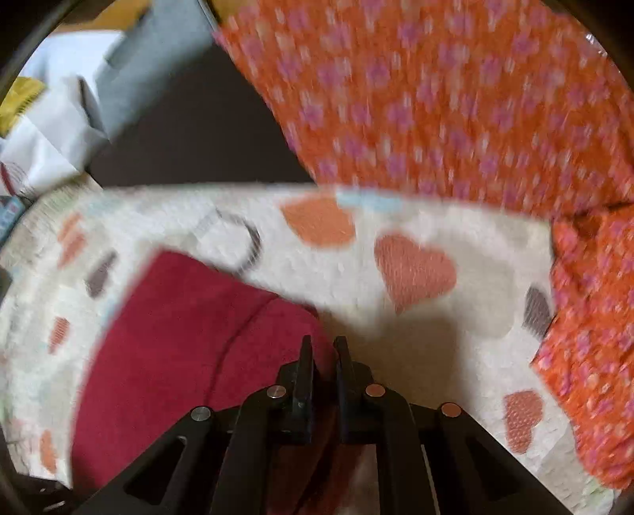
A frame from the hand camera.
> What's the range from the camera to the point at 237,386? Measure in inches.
4.3 in
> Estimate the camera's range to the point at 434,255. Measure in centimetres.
23.4 cm
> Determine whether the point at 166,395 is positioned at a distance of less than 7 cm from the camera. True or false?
False
